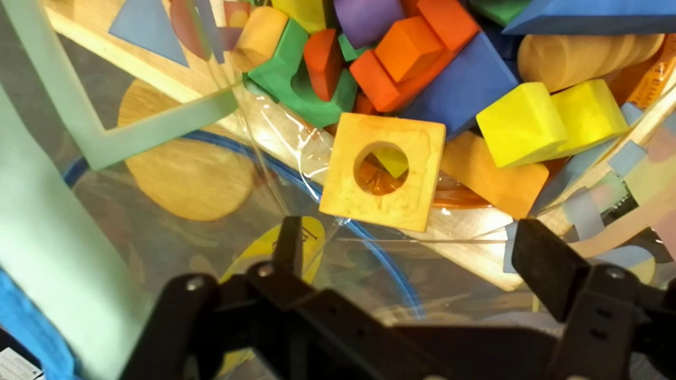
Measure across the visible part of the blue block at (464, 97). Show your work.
Real size ≈ 3.5 cm
Endpoints: (440, 73), (479, 112)
Size in pixels = √((479 - 440)² + (112 - 73)²) = 55 px
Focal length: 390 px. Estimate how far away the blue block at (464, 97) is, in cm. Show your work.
Depth = focal length · real size / size in pixels = 390 · 3.5 / 55 = 24.8 cm
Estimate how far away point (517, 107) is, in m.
0.216
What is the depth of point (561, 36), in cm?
21.5
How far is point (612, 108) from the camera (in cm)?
23.3
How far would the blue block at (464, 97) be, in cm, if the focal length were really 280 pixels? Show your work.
Depth = focal length · real size / size in pixels = 280 · 3.5 / 55 = 17.8 cm
